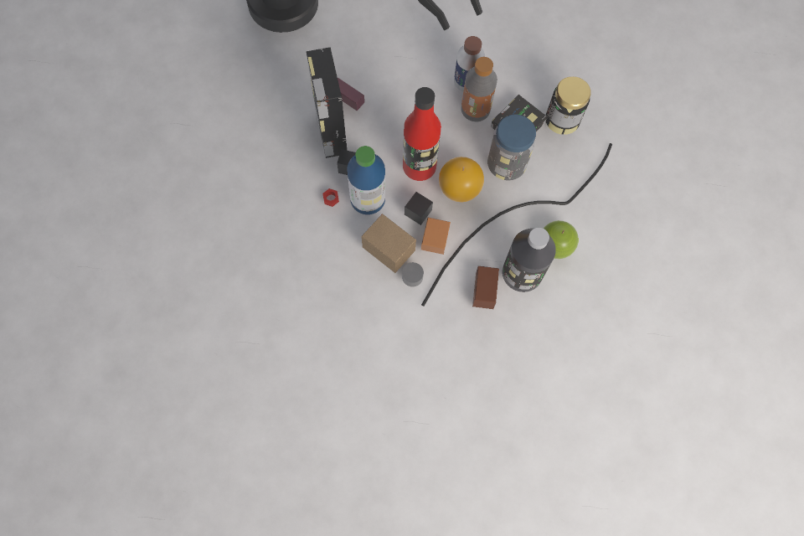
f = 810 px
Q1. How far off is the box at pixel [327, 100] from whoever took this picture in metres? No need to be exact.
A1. approx. 1.3 m

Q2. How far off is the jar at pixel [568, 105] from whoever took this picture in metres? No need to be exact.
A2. approx. 1.4 m

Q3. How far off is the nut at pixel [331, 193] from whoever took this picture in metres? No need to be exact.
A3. approx. 1.4 m

